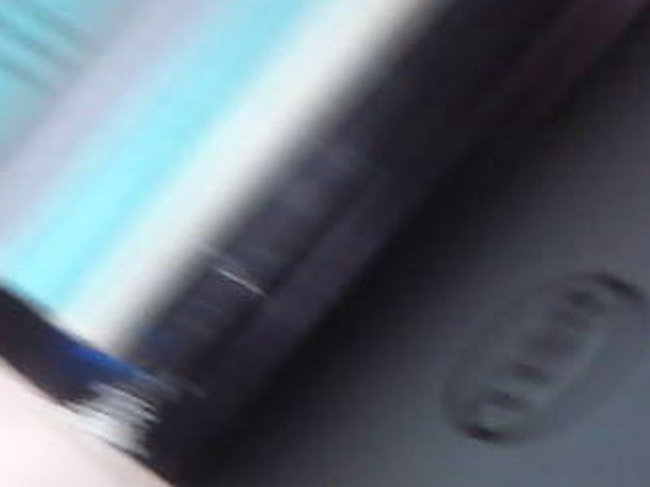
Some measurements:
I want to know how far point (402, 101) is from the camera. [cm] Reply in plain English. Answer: The distance from the camera to point (402, 101) is 25.1 cm.
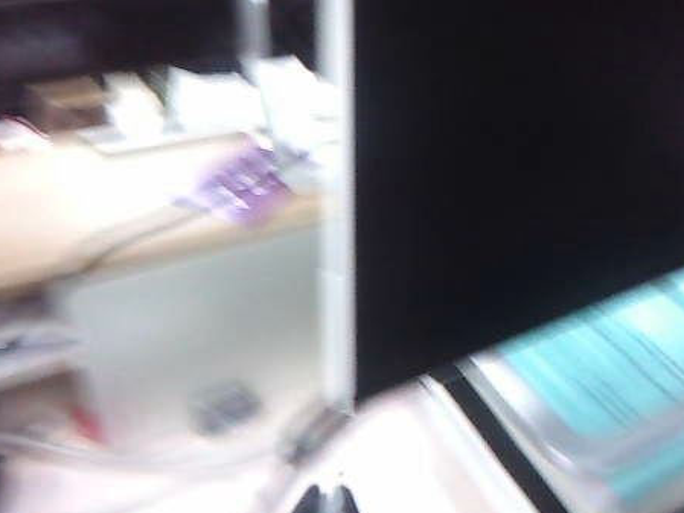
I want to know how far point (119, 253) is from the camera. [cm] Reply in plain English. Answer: The distance from the camera to point (119, 253) is 45.6 cm.
